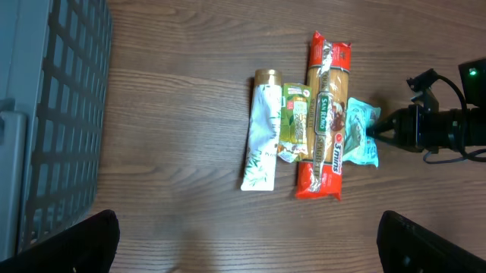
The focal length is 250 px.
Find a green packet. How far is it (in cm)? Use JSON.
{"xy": [292, 152], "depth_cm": 42.8}
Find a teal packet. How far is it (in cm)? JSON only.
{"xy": [361, 113], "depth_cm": 47.9}
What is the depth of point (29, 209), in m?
0.179
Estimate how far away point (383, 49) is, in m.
0.535
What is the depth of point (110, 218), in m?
0.091
